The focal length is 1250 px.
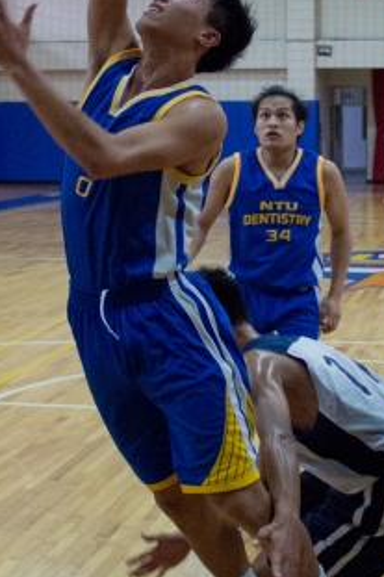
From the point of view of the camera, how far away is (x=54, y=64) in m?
25.2

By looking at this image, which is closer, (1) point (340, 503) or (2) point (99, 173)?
(2) point (99, 173)

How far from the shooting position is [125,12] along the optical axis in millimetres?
3379

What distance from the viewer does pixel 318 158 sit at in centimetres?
572

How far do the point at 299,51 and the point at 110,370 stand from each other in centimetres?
2166

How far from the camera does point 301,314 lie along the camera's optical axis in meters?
5.32

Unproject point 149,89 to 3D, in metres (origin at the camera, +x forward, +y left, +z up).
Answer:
(3.15, 0.11, 0.50)

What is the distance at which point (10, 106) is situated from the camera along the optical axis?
26389 millimetres

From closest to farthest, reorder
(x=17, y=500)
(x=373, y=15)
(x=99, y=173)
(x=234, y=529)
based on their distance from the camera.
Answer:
(x=99, y=173) < (x=234, y=529) < (x=17, y=500) < (x=373, y=15)

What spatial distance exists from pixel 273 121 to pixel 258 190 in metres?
0.32

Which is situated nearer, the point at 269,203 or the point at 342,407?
the point at 342,407

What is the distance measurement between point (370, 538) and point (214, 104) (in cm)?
123

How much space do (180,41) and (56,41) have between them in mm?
22534

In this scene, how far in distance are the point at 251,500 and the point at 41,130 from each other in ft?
78.8

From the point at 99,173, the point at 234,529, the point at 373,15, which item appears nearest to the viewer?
the point at 99,173

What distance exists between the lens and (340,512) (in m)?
3.38

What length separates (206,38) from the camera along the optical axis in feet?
10.7

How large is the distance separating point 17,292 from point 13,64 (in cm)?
906

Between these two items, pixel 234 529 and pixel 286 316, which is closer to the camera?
pixel 234 529

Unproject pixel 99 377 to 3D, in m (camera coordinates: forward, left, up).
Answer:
(3.11, 0.23, -0.22)

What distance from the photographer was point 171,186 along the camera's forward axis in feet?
10.1

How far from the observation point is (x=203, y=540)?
3164 millimetres

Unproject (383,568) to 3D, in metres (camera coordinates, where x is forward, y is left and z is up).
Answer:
(3.39, -0.52, -0.76)
